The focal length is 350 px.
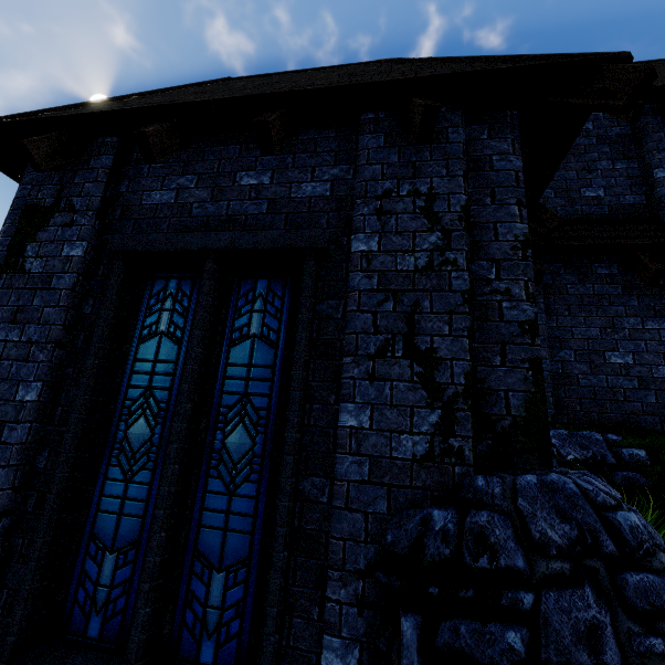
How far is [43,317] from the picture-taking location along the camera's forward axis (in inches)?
136

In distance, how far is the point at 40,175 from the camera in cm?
408

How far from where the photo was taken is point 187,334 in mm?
3514

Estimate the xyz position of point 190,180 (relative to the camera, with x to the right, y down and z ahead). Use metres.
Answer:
(-1.61, -1.72, 3.95)

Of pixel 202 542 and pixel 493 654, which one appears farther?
pixel 202 542

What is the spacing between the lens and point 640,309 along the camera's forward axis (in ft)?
18.4

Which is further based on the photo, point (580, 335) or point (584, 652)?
point (580, 335)

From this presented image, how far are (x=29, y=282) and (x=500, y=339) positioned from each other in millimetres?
4618

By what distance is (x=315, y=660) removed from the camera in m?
2.48

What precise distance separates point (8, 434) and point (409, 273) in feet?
12.6

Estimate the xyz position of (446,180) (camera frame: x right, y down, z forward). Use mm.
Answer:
(1020, -1360, 3158)

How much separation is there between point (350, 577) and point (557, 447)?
3726mm

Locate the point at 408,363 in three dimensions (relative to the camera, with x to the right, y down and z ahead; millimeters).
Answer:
(583, 242, 2747)

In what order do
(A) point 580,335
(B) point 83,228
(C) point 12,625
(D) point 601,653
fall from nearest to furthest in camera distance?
(D) point 601,653 < (C) point 12,625 < (B) point 83,228 < (A) point 580,335

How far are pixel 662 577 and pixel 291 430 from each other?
236cm

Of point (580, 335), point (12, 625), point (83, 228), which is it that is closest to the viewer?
point (12, 625)

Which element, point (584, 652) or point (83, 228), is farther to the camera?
point (83, 228)

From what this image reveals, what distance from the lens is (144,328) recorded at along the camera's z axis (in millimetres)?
3615

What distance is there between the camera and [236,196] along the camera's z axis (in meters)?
3.77

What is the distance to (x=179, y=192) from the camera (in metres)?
3.92

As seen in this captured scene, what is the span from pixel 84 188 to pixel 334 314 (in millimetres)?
3224

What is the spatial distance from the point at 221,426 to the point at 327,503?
45.4 inches

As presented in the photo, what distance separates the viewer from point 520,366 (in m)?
2.79
